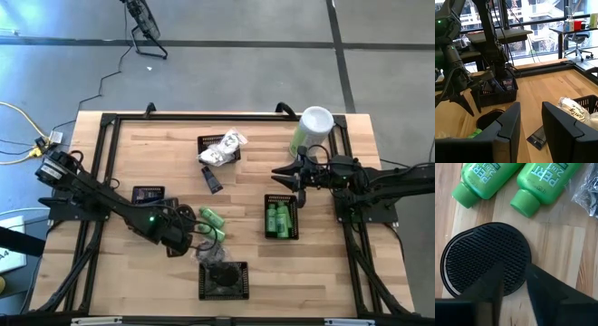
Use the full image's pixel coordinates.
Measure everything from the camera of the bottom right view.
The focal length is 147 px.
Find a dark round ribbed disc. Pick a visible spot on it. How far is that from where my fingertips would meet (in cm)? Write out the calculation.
Where the fingertips would meet: at (514, 271), depth ≈ 11.0 cm
Dark round ribbed disc: at (486, 259), depth ≈ 15.0 cm
Ahead = object depth - fingertip depth = 15.0 - 11.0 = 4.0 cm
Right of the fingertips ≈ -2.5 cm
Down from the fingertips ≈ -0.5 cm
Straight-line distance = sqrt(ahead^2 + right^2 + down^2) = sqrt(4.0^2 + (-2.5)^2 + (-0.5)^2) = 4.7 cm
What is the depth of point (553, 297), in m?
0.063
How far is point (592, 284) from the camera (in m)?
0.131
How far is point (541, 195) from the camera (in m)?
0.123
